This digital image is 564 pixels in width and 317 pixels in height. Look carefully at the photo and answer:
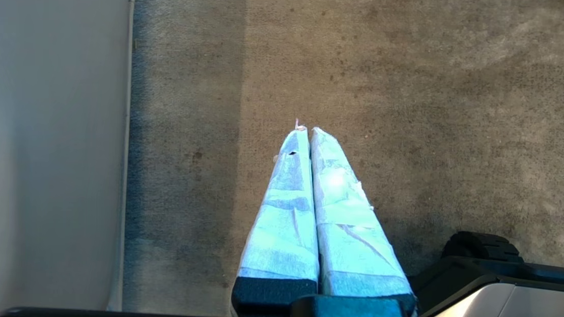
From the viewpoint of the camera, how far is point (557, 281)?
371mm

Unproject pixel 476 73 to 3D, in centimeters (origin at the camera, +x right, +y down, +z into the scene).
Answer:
(34.5, -15.1, 58.8)

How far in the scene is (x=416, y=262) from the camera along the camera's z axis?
1.987 ft

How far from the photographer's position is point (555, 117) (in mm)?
595

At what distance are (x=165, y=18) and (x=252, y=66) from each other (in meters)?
0.17

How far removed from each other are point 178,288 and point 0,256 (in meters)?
0.43

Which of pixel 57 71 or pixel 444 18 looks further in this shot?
pixel 444 18

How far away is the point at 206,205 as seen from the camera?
0.59m

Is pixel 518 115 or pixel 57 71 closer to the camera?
pixel 57 71

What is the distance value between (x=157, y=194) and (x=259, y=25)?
350mm

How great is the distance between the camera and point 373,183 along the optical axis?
0.60 meters

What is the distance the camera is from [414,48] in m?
0.58

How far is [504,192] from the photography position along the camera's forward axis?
0.60 metres

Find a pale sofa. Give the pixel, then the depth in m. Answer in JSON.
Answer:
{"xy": [38, 136], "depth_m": 0.235}

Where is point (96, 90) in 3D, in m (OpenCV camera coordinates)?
(-0.183, -0.067, 0.320)

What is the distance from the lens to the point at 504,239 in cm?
51.6

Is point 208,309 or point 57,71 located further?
point 208,309

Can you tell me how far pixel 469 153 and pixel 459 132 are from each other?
4.3 cm
